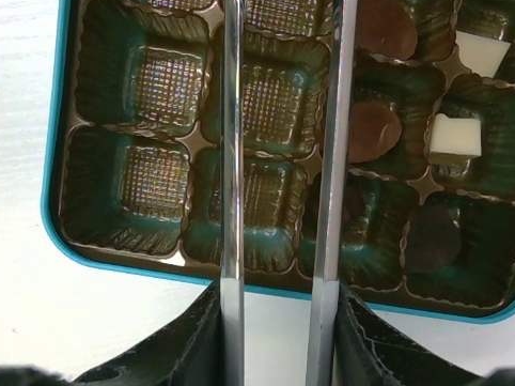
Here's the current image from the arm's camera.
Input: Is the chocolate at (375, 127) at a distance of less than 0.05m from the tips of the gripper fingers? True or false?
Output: False
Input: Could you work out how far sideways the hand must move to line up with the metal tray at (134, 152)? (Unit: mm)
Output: Left: 65mm
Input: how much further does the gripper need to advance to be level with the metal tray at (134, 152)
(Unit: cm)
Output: 7.5cm
